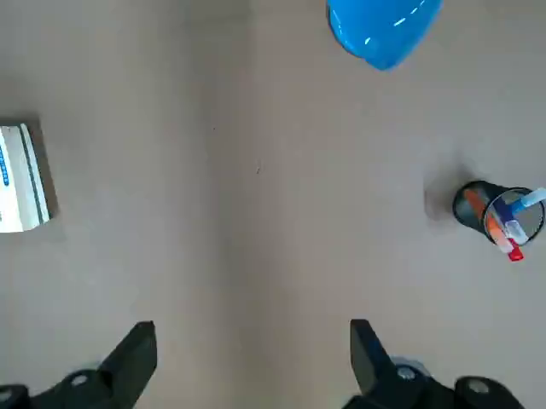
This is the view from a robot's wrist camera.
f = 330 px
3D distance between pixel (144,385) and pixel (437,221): 551mm.
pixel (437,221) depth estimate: 565mm.
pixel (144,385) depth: 125mm.
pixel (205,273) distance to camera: 598mm.
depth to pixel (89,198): 573mm.
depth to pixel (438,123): 529mm.
